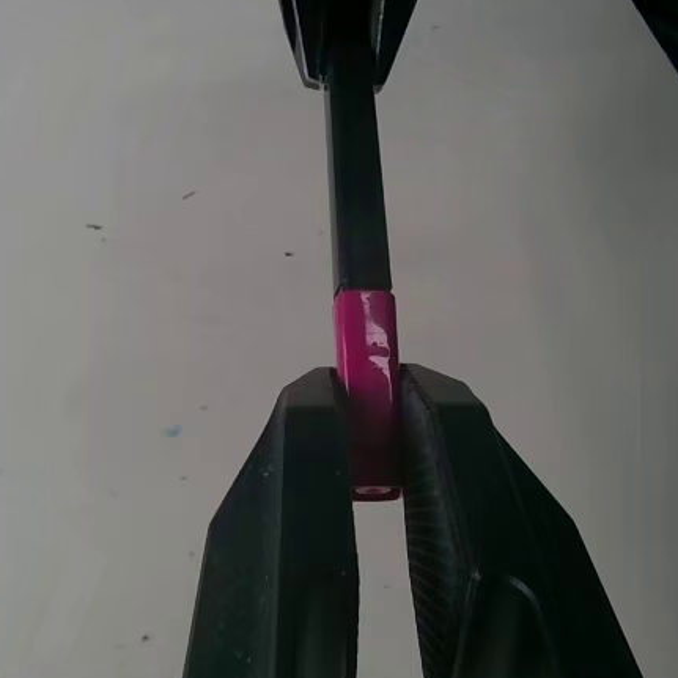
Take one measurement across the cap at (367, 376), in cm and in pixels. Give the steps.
Physical size ≈ 3.3 cm
Opposite edges: (363, 290), (374, 497)
Size in pixels = √((374 - 363)² + (497 - 290)²) = 207 px
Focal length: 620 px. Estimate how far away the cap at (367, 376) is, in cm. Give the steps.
Distance = focal length × physical size / size in pixels = 620 × 3.3 / 207 = 9.9 cm
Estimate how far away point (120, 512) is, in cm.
15.4
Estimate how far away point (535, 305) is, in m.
0.18
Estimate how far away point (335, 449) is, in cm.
7.2
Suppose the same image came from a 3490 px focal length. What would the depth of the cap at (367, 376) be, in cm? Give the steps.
Distance = focal length × physical size / size in pixels = 3490 × 3.3 / 207 = 55.6 cm
